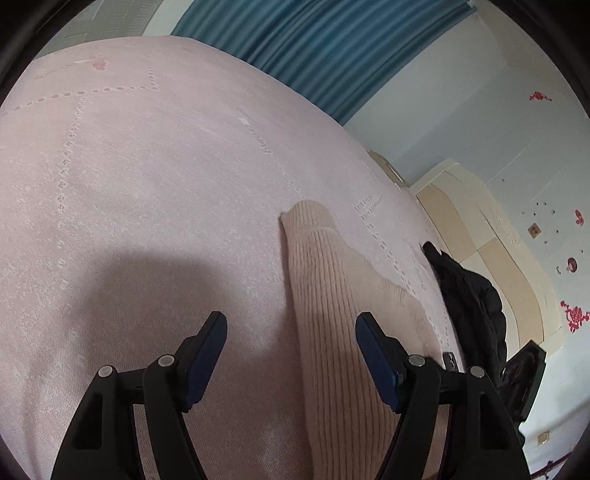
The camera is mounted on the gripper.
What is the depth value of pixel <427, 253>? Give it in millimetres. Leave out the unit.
741
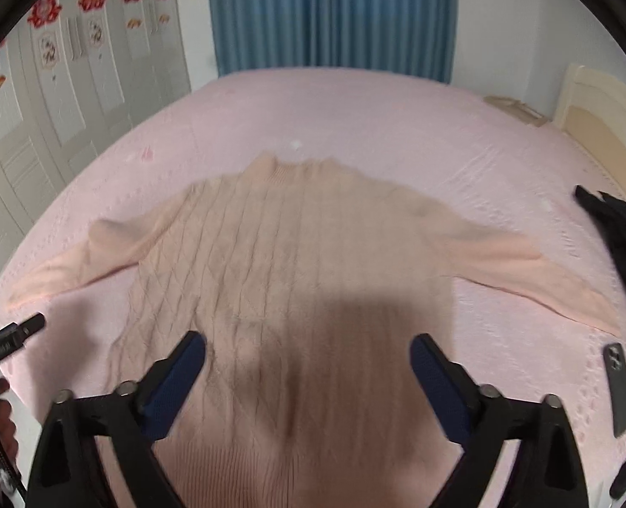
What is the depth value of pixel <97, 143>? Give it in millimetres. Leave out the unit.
1130
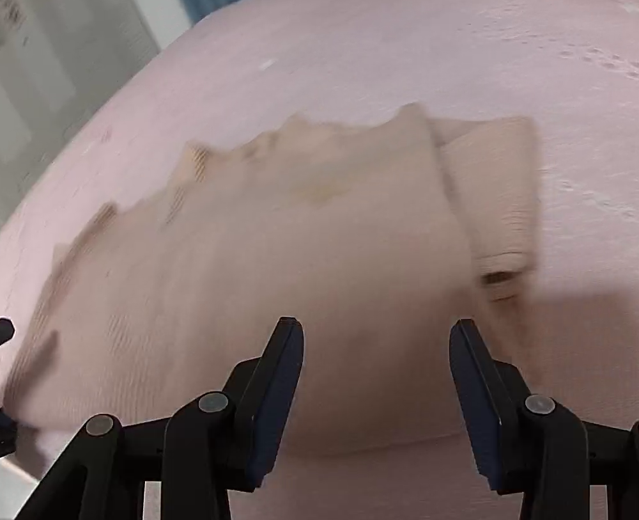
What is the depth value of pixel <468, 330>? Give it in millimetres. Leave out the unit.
100
